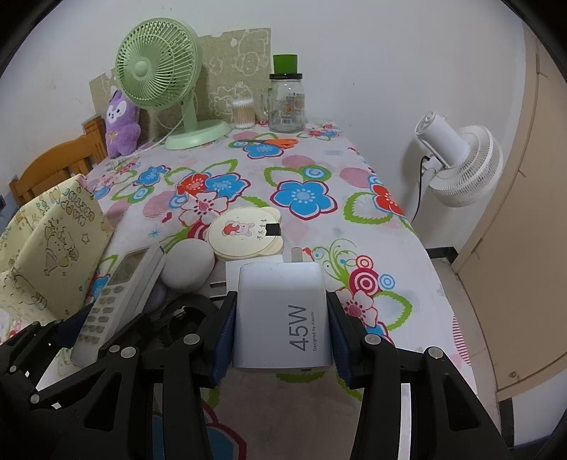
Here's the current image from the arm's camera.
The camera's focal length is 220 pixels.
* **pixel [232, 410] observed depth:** 11 centimeters
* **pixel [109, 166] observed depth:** 42 centimeters
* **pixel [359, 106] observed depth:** 51 centimeters
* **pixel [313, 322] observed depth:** 9 centimeters
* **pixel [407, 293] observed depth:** 17 centimeters
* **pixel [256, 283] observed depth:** 11 centimeters
